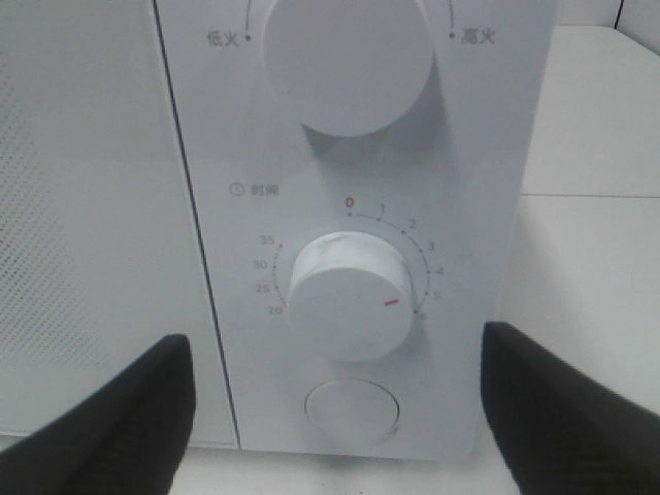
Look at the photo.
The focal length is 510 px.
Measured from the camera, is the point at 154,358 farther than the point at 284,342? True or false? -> false
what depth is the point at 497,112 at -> approx. 0.129m
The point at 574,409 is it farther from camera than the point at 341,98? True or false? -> false
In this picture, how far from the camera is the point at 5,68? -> approx. 0.130m
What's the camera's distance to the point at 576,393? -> approx. 0.087m
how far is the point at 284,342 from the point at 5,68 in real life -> approx. 0.113m
